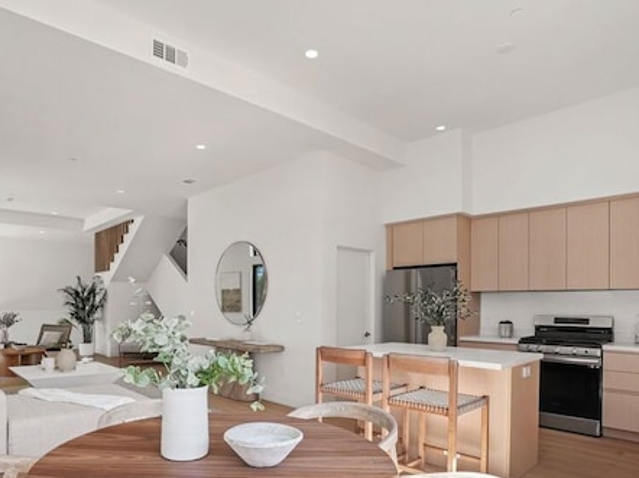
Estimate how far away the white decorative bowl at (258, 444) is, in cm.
131.0
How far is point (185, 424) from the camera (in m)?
1.358
